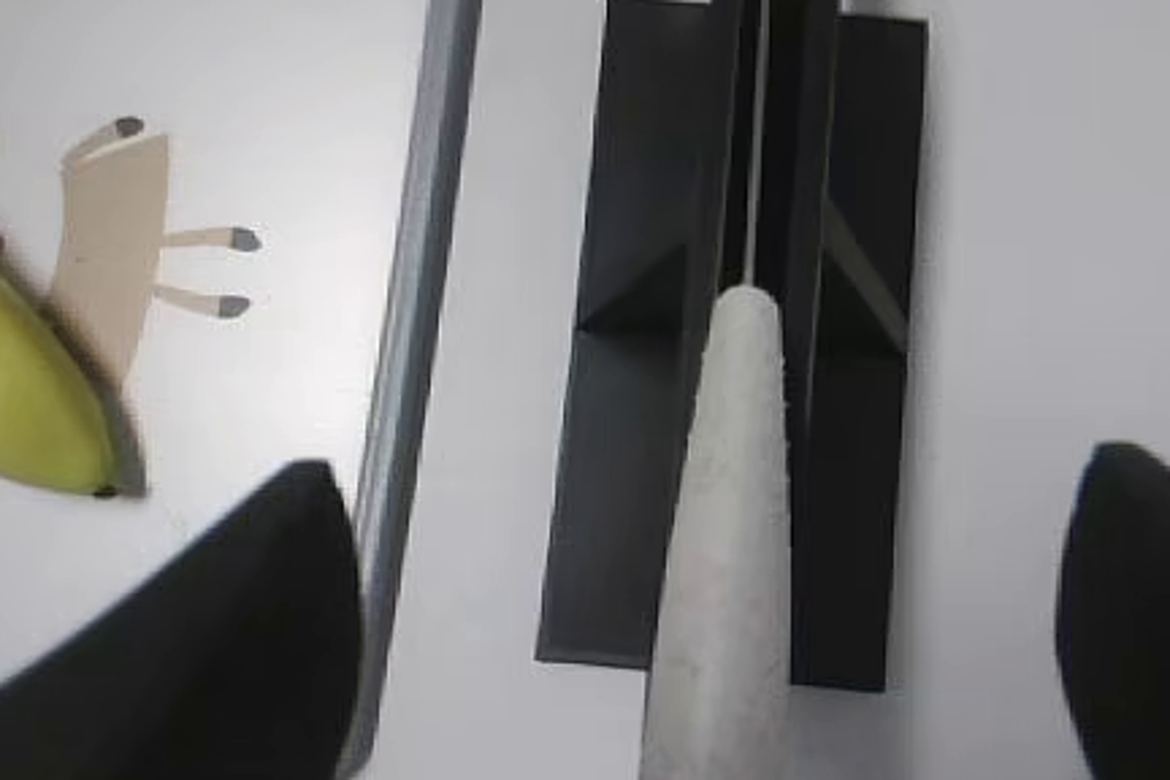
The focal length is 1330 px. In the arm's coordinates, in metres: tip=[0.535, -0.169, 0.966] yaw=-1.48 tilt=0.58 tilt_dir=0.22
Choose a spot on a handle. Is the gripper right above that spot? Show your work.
Handle: pixel (721, 605)
Where the gripper would land: (743, 536)
Error right in the image ≈ -0.003 m
Error up in the image ≈ -0.009 m
Image right, in the arm's axes = (cos(yaw), sin(yaw)) = (cos(-1.48), sin(-1.48)) = (0.091, -0.996)
Image up, in the arm's axes = (-sin(yaw), cos(yaw)) = (0.996, 0.091)
Move = error right × image right + error up × image up = -0.003 × (0.091, -0.996) + (-0.009) × (0.996, 0.091) = (-0.009, 0.002) m
Goal = tip + move = (0.535, -0.169) + (-0.009, 0.002) = (0.526, -0.167) m
Distance to move = √((-0.009)² + 0.002²) = 0.009 m
Lined up (within 0.02 m)? 0.009 < 0.02, so yes
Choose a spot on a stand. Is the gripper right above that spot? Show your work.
Stand: pixel (729, 223)
Where the gripper would land: (743, 536)
Error right in the image ≈ -0.002 m
Error up in the image ≈ 0.043 m
Image right, in the arm's axes = (cos(yaw), sin(yaw)) = (cos(-1.48), sin(-1.48)) = (0.091, -0.996)
Image up, in the arm's axes = (-sin(yaw), cos(yaw)) = (0.996, 0.091)
Move = error right × image right + error up × image up = -0.002 × (0.091, -0.996) + 0.043 × (0.996, 0.091) = (0.043, 0.006) m
Goal = tip + move = (0.535, -0.169) + (0.043, 0.006) = (0.578, -0.163) m
Distance to move = √(0.043² + 0.006²) = 0.043 m
Lined up (within 0.02 m)? 0.043 ≥ 0.02, so no
